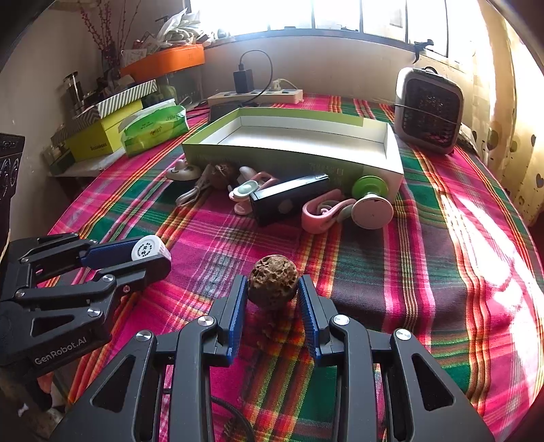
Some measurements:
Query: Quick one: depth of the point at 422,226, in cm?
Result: In this image, the depth of the point at 422,226 is roughly 15.5cm.
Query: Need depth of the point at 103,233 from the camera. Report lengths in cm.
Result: Looking through the camera, the point at 103,233 is about 18.4cm away.
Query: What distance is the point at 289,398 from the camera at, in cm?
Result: In camera coordinates, the point at 289,398 has a depth of 8.4cm.
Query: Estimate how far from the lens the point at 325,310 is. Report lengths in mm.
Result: Along the camera's viewing axis, the point at 325,310 is 87mm out.
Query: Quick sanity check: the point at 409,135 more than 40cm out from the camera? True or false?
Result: false
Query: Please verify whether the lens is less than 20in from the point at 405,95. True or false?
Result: true
